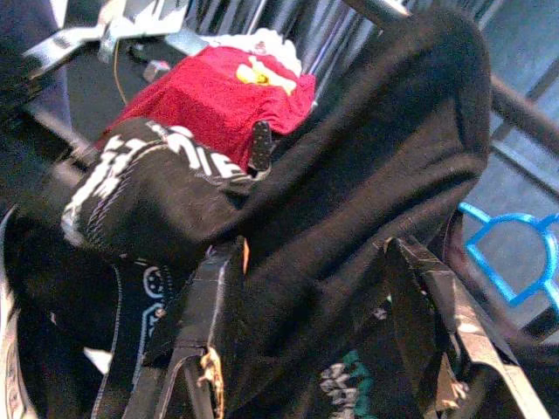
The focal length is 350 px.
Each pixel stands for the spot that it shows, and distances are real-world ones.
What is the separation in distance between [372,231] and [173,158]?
0.067 m

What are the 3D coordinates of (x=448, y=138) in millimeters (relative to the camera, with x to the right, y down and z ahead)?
(57, -23, 117)

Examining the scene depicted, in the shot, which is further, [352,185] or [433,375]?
[352,185]

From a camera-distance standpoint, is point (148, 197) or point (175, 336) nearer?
point (175, 336)

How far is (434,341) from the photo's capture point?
71 mm

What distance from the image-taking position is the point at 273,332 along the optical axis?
0.342 feet

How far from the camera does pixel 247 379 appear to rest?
106mm

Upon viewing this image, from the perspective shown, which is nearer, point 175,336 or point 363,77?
point 175,336

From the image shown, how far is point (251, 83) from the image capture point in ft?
4.216

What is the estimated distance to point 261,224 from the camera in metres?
0.113

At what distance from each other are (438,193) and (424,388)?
2.30 inches

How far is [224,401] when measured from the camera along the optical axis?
0.246ft

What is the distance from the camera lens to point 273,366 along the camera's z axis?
0.348 feet

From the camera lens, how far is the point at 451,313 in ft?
0.225

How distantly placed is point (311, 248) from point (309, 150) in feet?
0.098

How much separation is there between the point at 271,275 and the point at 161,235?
0.035 meters

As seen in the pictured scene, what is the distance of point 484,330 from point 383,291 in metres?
0.040

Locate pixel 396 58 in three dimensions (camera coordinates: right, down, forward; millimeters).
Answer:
(35, -44, 104)

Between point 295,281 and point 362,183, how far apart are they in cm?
3.7

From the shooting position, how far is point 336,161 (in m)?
0.111

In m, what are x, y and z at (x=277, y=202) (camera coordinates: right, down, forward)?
(-0.001, -0.001, 0.110)
